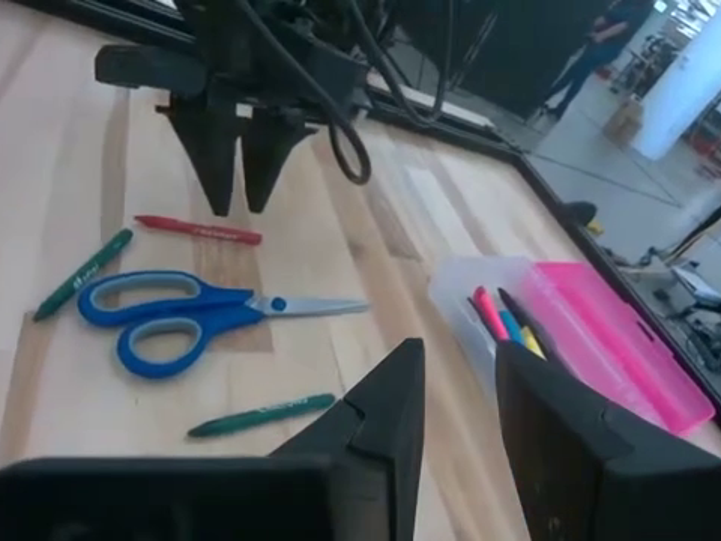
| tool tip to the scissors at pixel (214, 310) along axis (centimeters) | 19 |
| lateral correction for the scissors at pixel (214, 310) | left |
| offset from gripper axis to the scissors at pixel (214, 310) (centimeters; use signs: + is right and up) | -14, -7 |
